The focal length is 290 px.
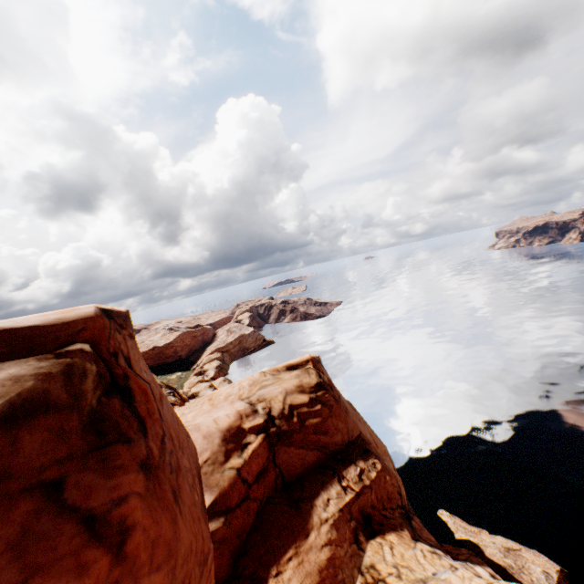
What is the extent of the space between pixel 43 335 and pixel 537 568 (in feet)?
111

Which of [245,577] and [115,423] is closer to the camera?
[115,423]

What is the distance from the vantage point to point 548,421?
3731cm

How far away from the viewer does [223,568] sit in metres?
11.5

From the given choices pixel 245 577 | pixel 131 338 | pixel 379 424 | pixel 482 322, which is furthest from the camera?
pixel 482 322

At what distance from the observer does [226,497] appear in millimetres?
13523

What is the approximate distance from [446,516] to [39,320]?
36.9 m

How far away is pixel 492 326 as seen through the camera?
2781 inches

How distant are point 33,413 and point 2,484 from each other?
0.97m

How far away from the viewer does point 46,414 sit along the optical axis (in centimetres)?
439

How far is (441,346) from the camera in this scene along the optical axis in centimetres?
6650

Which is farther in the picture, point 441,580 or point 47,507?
point 441,580

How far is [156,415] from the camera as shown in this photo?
619 centimetres

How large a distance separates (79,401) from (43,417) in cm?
52

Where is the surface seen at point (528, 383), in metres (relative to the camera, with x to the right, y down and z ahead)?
(37.05, 14.35, 45.69)

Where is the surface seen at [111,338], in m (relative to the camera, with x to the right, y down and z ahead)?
(-4.28, 1.12, 6.94)

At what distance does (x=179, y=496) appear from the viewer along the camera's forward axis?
5.58 m

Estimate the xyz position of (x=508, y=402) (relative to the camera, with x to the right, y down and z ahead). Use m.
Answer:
(31.54, 16.14, 42.50)

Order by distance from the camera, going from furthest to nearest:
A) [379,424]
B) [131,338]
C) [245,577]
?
[379,424]
[245,577]
[131,338]

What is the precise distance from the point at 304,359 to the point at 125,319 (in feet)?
59.2

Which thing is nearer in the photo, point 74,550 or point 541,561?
point 74,550

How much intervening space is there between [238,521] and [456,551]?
14795mm

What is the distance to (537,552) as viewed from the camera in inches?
937
